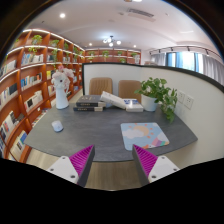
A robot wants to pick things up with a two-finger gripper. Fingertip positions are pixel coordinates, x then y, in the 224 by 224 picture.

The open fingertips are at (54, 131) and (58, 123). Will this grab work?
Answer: Yes

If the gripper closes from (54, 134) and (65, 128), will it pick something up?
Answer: No

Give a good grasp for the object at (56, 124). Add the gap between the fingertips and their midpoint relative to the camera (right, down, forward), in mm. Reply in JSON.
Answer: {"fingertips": [[52, 129], [62, 124]], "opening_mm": 79, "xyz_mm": [-333, 95, 452]}

